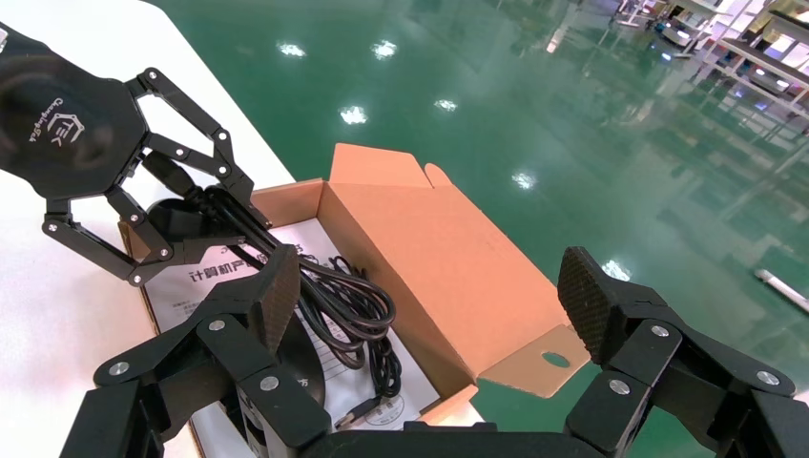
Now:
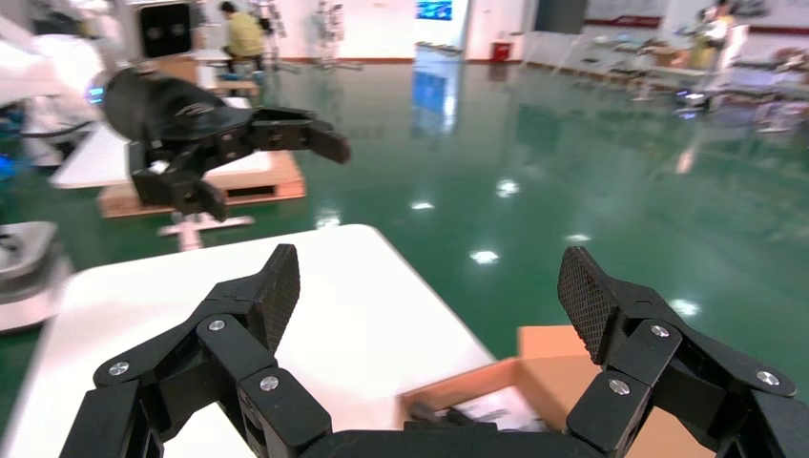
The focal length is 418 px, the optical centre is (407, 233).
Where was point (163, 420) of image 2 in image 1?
on the gripper
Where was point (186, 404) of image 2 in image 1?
on the gripper
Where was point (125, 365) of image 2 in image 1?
on the gripper
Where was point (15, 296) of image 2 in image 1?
out of view
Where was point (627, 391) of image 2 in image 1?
on the gripper
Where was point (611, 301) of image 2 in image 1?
on the gripper
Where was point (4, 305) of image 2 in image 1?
out of view
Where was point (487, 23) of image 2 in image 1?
out of view
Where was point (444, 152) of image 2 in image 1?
out of view
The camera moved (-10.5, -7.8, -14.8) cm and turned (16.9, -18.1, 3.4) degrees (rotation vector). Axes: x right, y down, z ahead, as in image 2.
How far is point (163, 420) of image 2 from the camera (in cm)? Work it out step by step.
Match in image 1: it moves with the camera, so can't triangulate
Estimated depth ≈ 9.2 cm
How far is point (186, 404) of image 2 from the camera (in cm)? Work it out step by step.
Match in image 1: it moves with the camera, so can't triangulate
Estimated depth ≈ 9.4 cm
